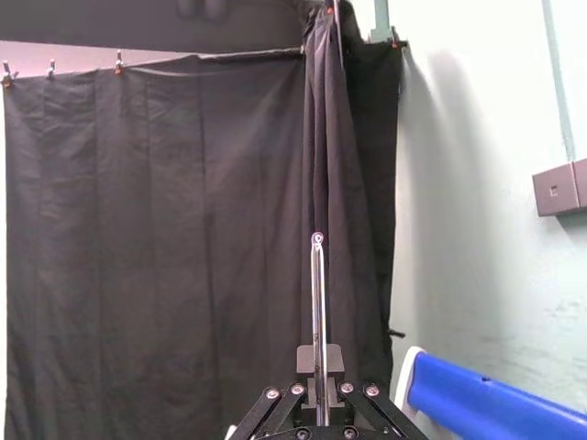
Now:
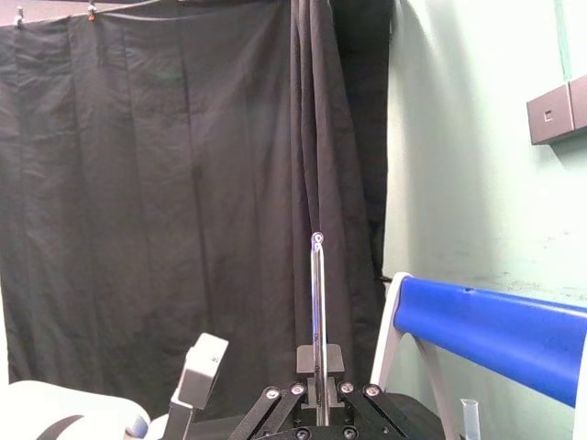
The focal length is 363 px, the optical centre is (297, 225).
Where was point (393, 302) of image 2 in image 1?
[407, 378]
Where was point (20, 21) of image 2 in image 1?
[51, 73]
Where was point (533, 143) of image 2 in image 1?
[540, 214]
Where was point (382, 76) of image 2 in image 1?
[392, 133]
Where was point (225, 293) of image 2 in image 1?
[231, 342]
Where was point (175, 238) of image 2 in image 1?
[184, 284]
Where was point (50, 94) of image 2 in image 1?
[73, 140]
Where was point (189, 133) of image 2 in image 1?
[203, 181]
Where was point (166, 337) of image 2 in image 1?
[169, 385]
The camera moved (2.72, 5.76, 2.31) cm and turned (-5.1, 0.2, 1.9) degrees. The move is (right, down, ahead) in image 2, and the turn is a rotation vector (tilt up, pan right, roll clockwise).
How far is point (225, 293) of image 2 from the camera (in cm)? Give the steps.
Same point in image 1: (231, 342)
Lens distortion: small
Corrected for the turn = (231, 342) rotated by (5.1, -0.2, -1.9) degrees = (235, 309)
Shift in y = 309 - 293 = 16 px
Pixels from centre = 309 - 225 = 84 px
Depth = (focal length * move down - pixels from centre * move ahead) / shift = (363 * 5.76 - 84 * 2.31) / 16 = (2090.88 - 194.04) / 16 = 1896.84 / 16 = 118.6 cm
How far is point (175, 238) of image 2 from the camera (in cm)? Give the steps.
Same point in image 1: (184, 284)
Lens distortion: small
Corrected for the turn = (184, 284) rotated by (5.1, -0.2, -1.9) degrees = (185, 255)
Shift in y = 255 - 238 = 17 px
Pixels from centre = 255 - 225 = 30 px
Depth = (focal length * move down - pixels from centre * move ahead) / shift = (363 * 5.76 - 30 * 2.31) / 17 = (2090.88 - 69.3) / 17 = 2021.58 / 17 = 118.9 cm
